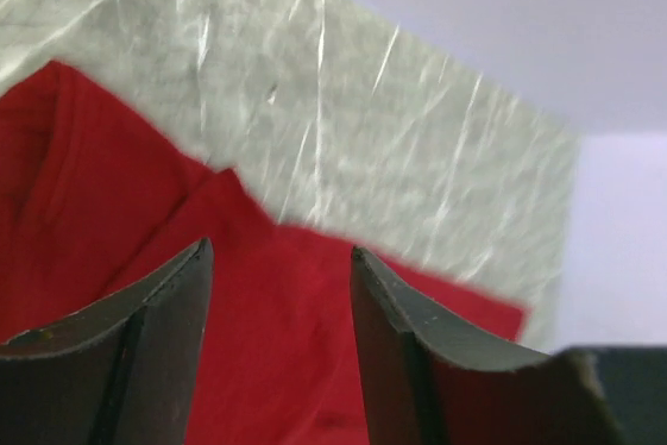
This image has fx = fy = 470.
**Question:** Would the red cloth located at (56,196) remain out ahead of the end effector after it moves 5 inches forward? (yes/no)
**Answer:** No.

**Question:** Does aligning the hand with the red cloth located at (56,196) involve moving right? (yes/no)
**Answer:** No.

